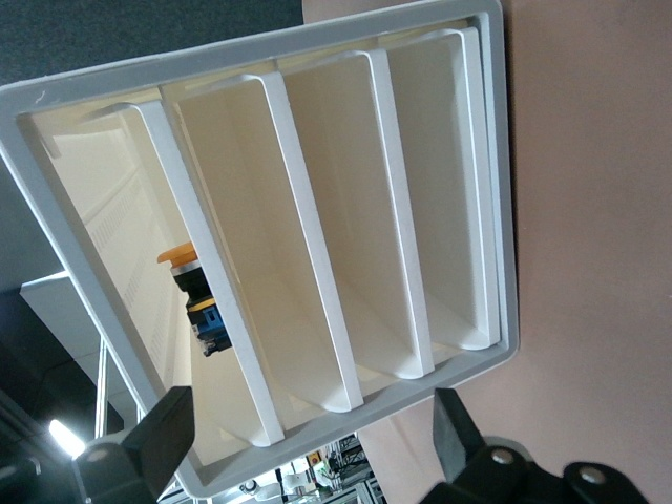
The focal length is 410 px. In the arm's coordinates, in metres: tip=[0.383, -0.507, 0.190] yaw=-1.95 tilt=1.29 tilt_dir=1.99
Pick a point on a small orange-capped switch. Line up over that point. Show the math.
Small orange-capped switch: pixel (197, 299)
Spot straight below the gripper: (661, 260)
Error right in the image ≈ -0.124 m
Error up in the image ≈ -0.060 m
Image right, in the arm's axes = (cos(yaw), sin(yaw)) = (cos(-1.95), sin(-1.95)) = (-0.370, -0.929)
Image up, in the arm's axes = (-sin(yaw), cos(yaw)) = (0.929, -0.370)
Move = error right * image right + error up * image up = -0.124 * (-0.370, -0.929) + (-0.060) * (0.929, -0.370) = (-0.010, 0.137) m
New position = tip + move = (0.383, -0.507) + (-0.010, 0.137) = (0.373, -0.370) m
Distance to move = sqrt((-0.010)^2 + 0.137^2) = 0.137 m
Lined up to begin with (within 0.02 m)? 0.137 >= 0.02, so no
